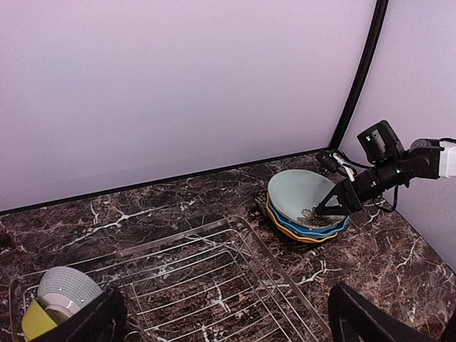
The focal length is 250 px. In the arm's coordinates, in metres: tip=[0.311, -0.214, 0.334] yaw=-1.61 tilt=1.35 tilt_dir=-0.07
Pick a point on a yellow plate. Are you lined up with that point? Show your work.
Yellow plate: pixel (286, 231)
Where the gripper would land if it went straight down: below the picture
Error right in the picture ≈ 0.168 m
Error up in the picture ≈ 0.276 m
Picture right, in the arm's axes = (cos(yaw), sin(yaw)) = (cos(-1.61), sin(-1.61)) = (-0.039, -0.999)
Picture up, in the arm's axes = (-sin(yaw), cos(yaw)) = (0.999, -0.039)
Move = error right * picture right + error up * picture up = 0.168 * (-0.039, -0.999) + 0.276 * (0.999, -0.039) = (0.269, -0.179) m
New position = tip + move = (0.311, -0.214) + (0.269, -0.179) = (0.580, -0.393) m
Length of the move = sqrt(0.269^2 + (-0.179)^2) = 0.323 m
Lined up (within 0.02 m)? 0.323 >= 0.02, so no
